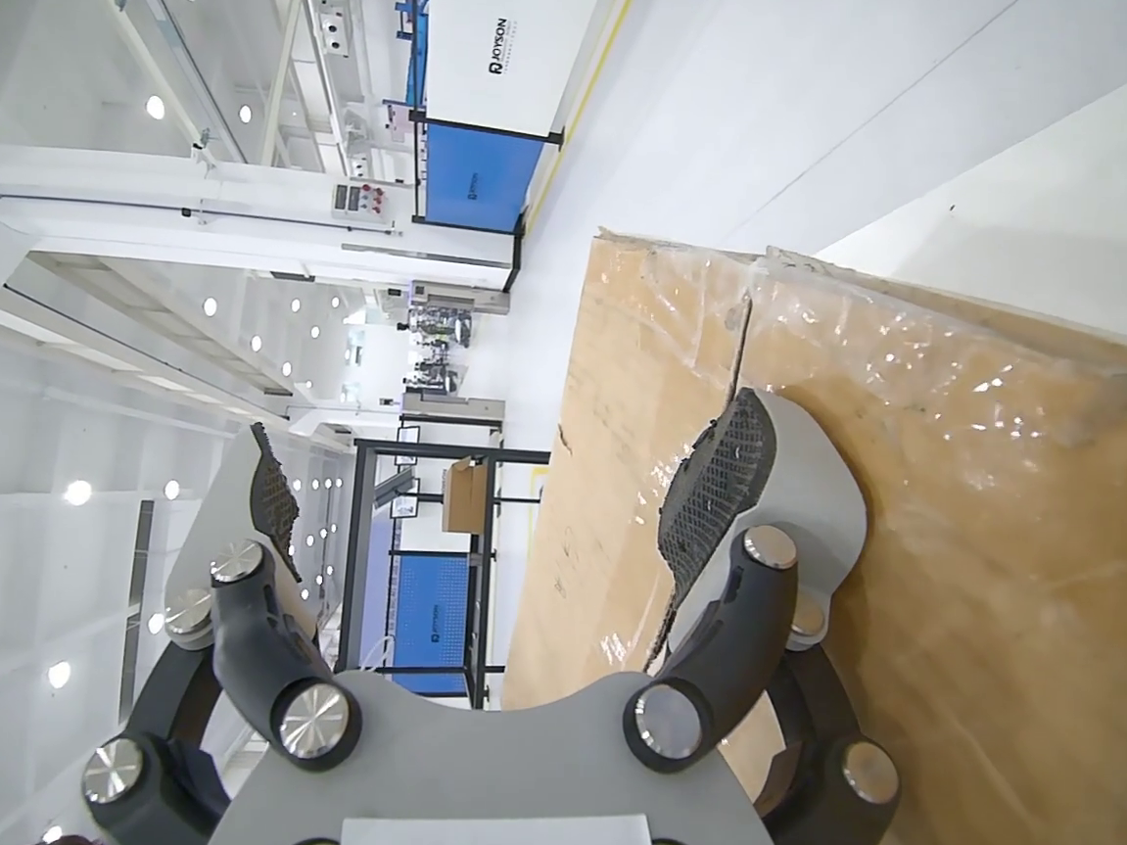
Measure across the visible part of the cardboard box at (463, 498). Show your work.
Real span ≈ 22.8 cm
Endpoints: (463, 531), (465, 459)
Span in the image = √((465 - 463)² + (531 - 459)²) = 72 px
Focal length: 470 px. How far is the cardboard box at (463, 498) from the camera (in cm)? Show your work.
Depth = focal length × real span / span in the image = 470 × 22.8 / 72 = 148.8 cm
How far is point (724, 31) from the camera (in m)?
1.474
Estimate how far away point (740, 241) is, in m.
1.402
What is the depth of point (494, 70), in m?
2.814
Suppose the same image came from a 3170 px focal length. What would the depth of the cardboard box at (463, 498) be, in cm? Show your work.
Depth = focal length × real span / span in the image = 3170 × 22.8 / 72 = 1003.8 cm
